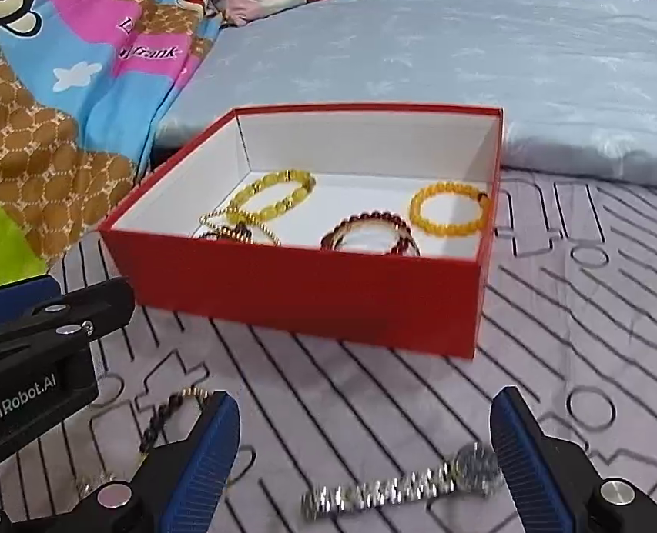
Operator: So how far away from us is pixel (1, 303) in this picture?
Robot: 157 millimeters.
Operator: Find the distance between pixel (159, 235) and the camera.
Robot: 255 millimeters.
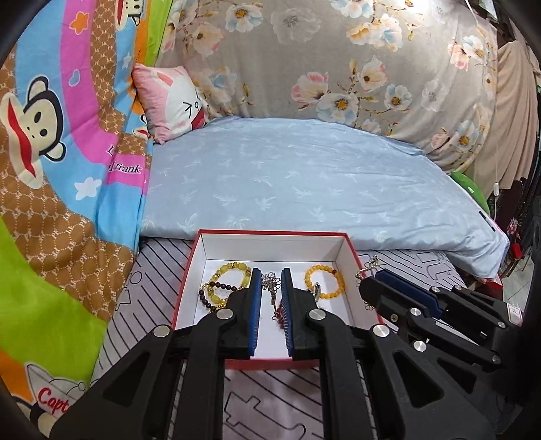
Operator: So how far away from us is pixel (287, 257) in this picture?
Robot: 335 millimeters.
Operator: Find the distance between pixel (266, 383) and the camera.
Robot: 185 millimeters.
